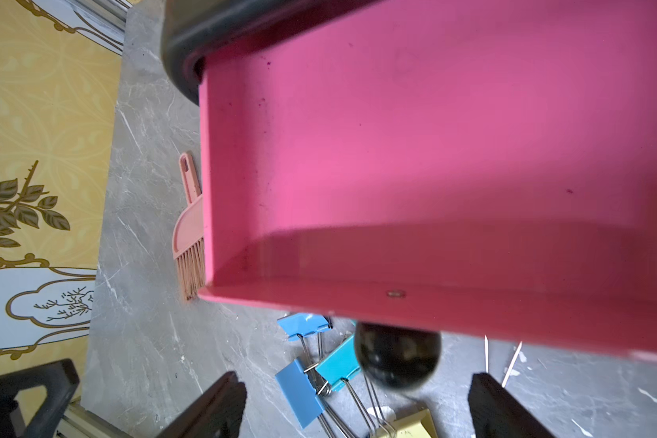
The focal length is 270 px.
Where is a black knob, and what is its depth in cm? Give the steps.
Location: (397, 355)
Opposite edges: (355, 353), (437, 365)
Size in the image = √((437 - 355)² + (365 - 353)²) = 83 px
True size ≈ 2.8 cm
Depth = focal length · true size / size in the image = 270 · 2.8 / 83 = 9.1 cm
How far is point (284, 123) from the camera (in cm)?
13.4
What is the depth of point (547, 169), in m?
0.09
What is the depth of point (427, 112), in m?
0.11
